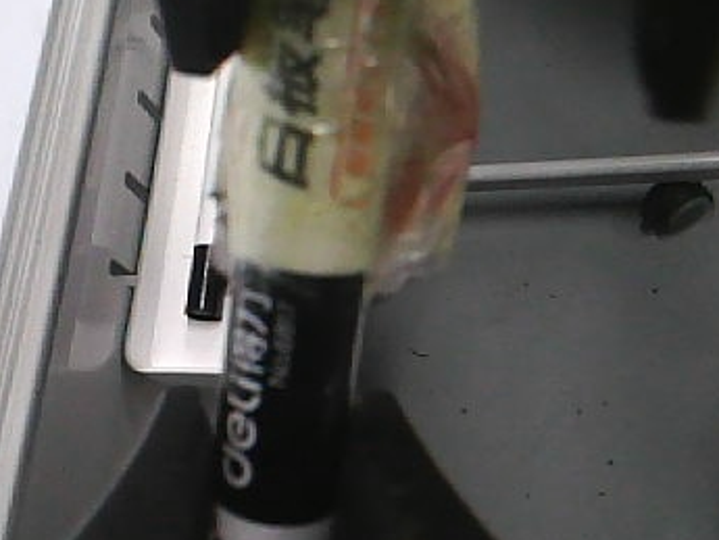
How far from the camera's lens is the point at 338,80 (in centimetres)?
9.6

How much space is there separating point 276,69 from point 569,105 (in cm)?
106.5

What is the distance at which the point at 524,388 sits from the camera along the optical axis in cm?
106.0

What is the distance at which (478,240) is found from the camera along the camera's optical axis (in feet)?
3.697

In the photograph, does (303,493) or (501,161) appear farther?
(501,161)

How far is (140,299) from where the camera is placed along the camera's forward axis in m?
0.430

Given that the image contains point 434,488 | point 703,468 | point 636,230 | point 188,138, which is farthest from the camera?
point 636,230

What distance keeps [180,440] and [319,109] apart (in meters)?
0.034

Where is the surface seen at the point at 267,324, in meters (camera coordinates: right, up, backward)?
(-0.009, -0.005, -0.104)

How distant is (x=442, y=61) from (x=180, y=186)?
0.356 metres

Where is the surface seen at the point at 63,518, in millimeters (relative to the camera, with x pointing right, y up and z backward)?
(-107, -89, -375)

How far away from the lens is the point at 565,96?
1.128 m

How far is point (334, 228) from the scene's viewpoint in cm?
10.1

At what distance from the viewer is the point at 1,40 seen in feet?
0.977

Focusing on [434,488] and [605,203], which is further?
[605,203]

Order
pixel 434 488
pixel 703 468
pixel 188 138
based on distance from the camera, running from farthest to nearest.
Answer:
1. pixel 703 468
2. pixel 188 138
3. pixel 434 488

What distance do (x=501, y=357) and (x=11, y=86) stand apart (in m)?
0.830

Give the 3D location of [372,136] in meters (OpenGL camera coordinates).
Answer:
(0.001, 0.013, -0.099)

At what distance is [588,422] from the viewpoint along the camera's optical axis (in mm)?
1032

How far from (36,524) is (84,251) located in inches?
3.17

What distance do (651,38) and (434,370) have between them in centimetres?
101.1

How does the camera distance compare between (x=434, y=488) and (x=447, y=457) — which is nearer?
(x=434, y=488)

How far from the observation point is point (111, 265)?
1.367 feet
